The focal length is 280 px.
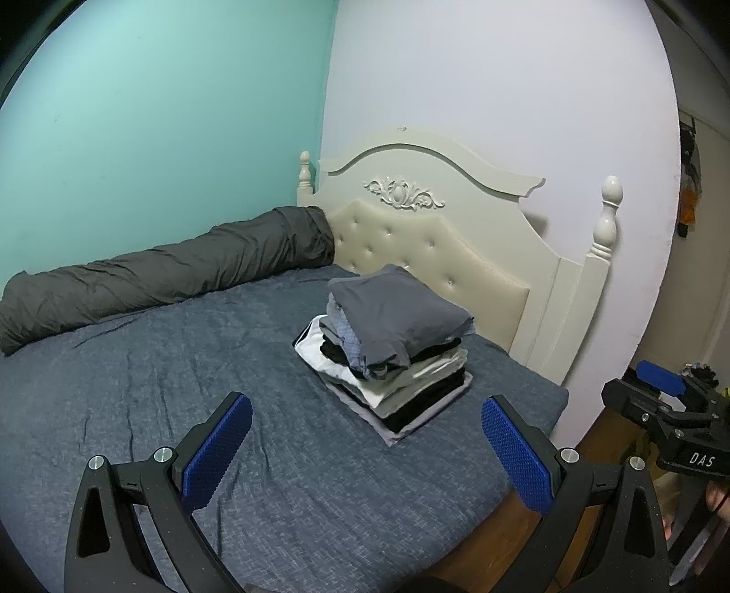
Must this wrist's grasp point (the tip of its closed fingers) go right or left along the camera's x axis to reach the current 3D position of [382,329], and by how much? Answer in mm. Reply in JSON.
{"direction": "right", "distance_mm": 29}

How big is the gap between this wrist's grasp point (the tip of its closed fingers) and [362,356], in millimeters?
295

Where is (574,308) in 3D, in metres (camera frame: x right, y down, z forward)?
(0.537, -0.001, 0.573)

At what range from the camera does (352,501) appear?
0.389 metres

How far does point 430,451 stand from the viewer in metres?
0.484

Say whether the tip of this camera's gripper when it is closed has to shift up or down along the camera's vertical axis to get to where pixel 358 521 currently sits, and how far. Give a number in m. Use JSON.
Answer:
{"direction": "down", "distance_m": 0.305}

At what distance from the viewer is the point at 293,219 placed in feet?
3.941

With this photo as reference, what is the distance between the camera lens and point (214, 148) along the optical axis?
3.413ft

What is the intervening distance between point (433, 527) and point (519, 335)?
0.593 meters

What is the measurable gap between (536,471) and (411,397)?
1.587 ft

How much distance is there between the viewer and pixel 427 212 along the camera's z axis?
0.871 meters

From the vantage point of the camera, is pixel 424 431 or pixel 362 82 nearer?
pixel 424 431

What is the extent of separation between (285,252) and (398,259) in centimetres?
50.8

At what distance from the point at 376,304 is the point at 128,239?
4.034ft

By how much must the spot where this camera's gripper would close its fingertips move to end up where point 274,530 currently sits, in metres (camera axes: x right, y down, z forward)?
(-0.144, 0.319, 0.194)

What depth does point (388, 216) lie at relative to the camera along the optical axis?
997mm

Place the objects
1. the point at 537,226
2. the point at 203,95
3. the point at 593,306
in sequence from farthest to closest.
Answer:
the point at 203,95
the point at 537,226
the point at 593,306

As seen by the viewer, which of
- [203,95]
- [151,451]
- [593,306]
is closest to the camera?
[151,451]

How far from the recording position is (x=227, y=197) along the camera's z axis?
119.6cm

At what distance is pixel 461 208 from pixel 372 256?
43.6cm

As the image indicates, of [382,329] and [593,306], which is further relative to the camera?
[593,306]

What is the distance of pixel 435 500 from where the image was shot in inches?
15.09

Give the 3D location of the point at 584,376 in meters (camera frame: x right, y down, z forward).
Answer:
(0.667, 0.206, 0.640)

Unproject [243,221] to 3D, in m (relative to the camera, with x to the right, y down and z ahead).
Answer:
(-0.599, -0.425, 1.237)

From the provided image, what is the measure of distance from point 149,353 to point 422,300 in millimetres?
804

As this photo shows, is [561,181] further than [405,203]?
No

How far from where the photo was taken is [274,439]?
50.8cm
